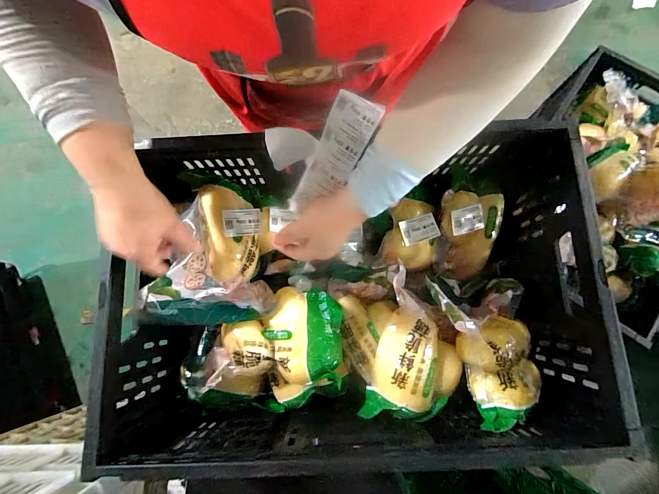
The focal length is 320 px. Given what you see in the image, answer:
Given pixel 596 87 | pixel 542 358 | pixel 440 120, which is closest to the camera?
pixel 440 120

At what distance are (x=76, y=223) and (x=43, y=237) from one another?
0.405ft

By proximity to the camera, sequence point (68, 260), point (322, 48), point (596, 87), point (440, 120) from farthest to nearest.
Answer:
point (68, 260), point (596, 87), point (440, 120), point (322, 48)

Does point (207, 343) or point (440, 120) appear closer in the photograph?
point (440, 120)

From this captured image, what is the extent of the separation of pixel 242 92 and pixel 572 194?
18.57 inches

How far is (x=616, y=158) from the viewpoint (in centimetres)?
65.6

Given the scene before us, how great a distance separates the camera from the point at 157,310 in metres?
0.41

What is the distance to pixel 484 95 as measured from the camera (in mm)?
290

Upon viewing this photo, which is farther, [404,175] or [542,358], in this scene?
[542,358]

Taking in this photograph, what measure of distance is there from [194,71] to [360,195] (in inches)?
56.74

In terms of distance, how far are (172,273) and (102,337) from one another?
10.4 cm

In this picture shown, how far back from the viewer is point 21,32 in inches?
10.49

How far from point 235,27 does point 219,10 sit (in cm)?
1.3

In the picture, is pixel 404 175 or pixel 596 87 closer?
pixel 404 175

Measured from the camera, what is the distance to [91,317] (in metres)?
1.25

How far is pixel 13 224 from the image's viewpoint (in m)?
1.25

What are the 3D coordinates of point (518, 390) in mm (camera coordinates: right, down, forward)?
(246, 186, 413)

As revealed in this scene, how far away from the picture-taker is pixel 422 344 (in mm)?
432

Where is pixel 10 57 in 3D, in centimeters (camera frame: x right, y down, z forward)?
(-27.5, -16.3, 27.4)

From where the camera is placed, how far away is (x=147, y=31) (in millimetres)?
214

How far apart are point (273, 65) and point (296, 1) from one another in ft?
0.22

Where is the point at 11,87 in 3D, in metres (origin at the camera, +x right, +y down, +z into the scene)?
(-1.658, -0.832, 1.658)

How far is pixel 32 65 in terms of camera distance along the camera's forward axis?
0.28 metres
